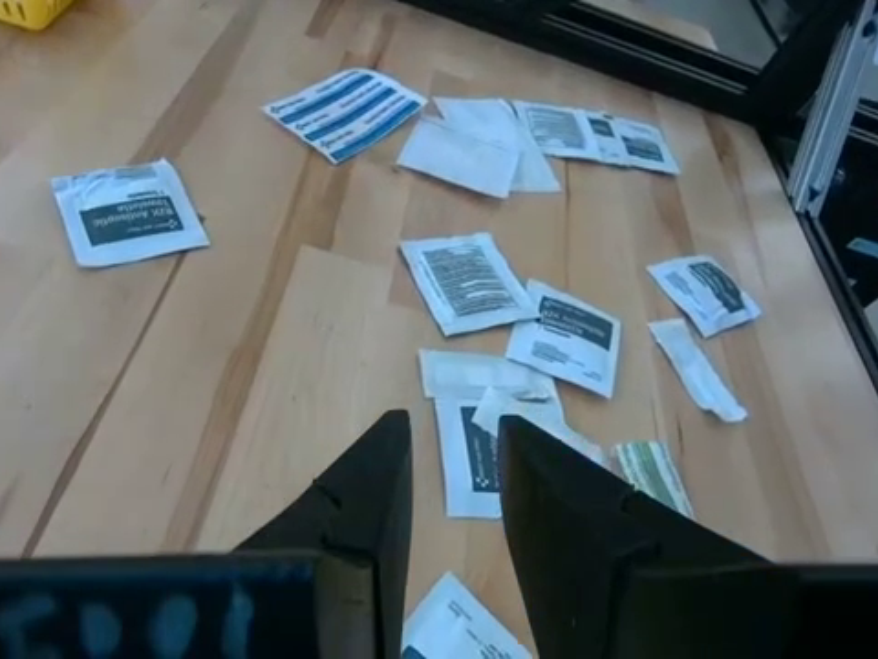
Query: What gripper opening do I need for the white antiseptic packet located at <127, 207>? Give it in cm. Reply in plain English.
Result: It's about 5 cm across.
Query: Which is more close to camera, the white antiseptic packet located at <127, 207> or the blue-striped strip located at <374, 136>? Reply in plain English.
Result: The white antiseptic packet sits closer.
